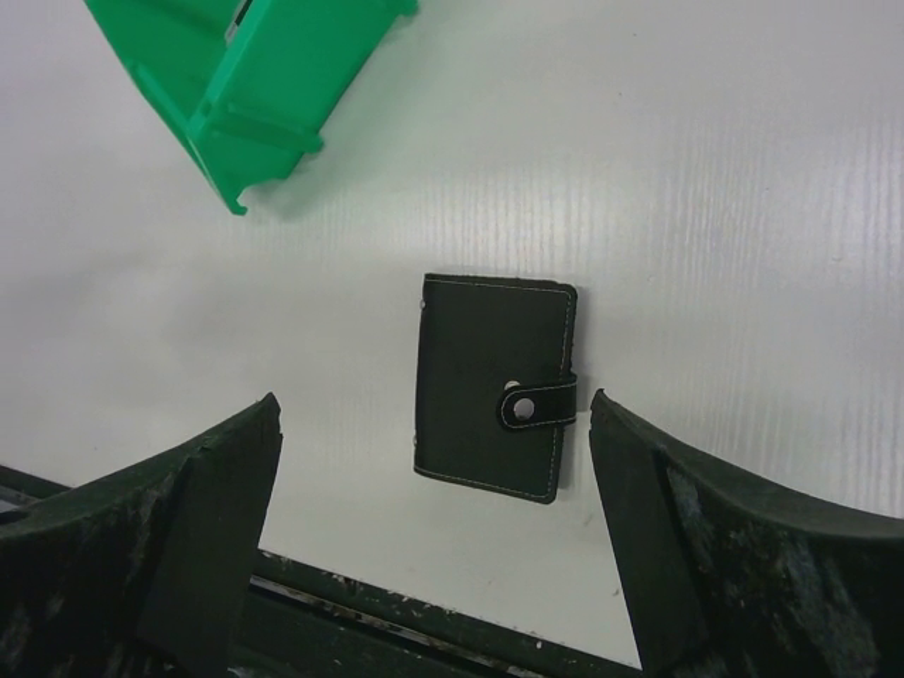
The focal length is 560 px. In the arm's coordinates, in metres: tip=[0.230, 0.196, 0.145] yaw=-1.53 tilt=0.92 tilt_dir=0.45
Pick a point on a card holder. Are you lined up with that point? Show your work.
Card holder: pixel (497, 384)
Spot straight below the gripper: (563, 371)
Offset right in the image: about -0.032 m
Offset up in the image: about -0.008 m
Image right, in the arm's axes = (cos(yaw), sin(yaw)) = (cos(-1.53), sin(-1.53)) = (0.041, -0.999)
Image up, in the arm's axes = (-sin(yaw), cos(yaw)) = (0.999, 0.041)
Move = offset right * image right + offset up * image up = -0.032 * (0.041, -0.999) + (-0.008) * (0.999, 0.041) = (-0.009, 0.032) m
Target = tip + move = (0.230, 0.196) + (-0.009, 0.032) = (0.221, 0.228) m
Length of the move = sqrt((-0.009)^2 + 0.032^2) = 0.033 m
Lined up (within 0.02 m)? 0.033 >= 0.02, so no
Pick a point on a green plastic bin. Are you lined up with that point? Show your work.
Green plastic bin: pixel (246, 81)
Spot straight below the gripper: (563, 371)
Offset right in the image: about -0.129 m
Offset up in the image: about 0.134 m
Image right, in the arm's axes = (cos(yaw), sin(yaw)) = (cos(-1.53), sin(-1.53)) = (0.041, -0.999)
Image up, in the arm's axes = (-sin(yaw), cos(yaw)) = (0.999, 0.041)
Move = offset right * image right + offset up * image up = -0.129 * (0.041, -0.999) + 0.134 * (0.999, 0.041) = (0.129, 0.134) m
Target = tip + move = (0.230, 0.196) + (0.129, 0.134) = (0.359, 0.330) m
Length of the move = sqrt(0.129^2 + 0.134^2) = 0.186 m
Lined up (within 0.02 m)? 0.186 >= 0.02, so no
